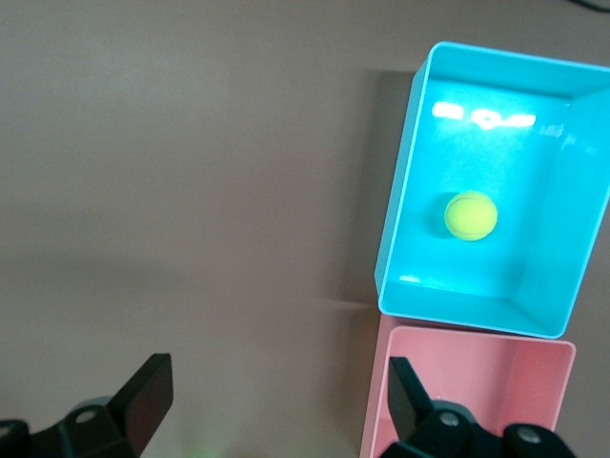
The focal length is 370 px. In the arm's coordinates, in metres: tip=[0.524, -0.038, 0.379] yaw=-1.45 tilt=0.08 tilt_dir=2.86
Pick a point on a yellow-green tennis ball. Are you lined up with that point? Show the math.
Yellow-green tennis ball: pixel (471, 214)
Spot straight below the gripper: (304, 222)
Offset right in the picture ~ 0.217 m
Offset up in the picture ~ 0.019 m
Picture right, in the arm's axes = (cos(yaw), sin(yaw)) = (cos(-1.45), sin(-1.45)) = (0.121, -0.993)
Picture up, in the arm's axes = (-sin(yaw), cos(yaw)) = (0.993, 0.121)
Move = offset right * picture right + offset up * picture up = 0.217 * (0.121, -0.993) + 0.019 * (0.993, 0.121) = (0.045, -0.213) m
Goal = tip + move = (0.524, -0.038) + (0.045, -0.213) = (0.569, -0.251) m
Distance to move = sqrt(0.045**2 + (-0.213)**2) = 0.218 m
Lined up (within 0.02 m)? 0.218 >= 0.02, so no
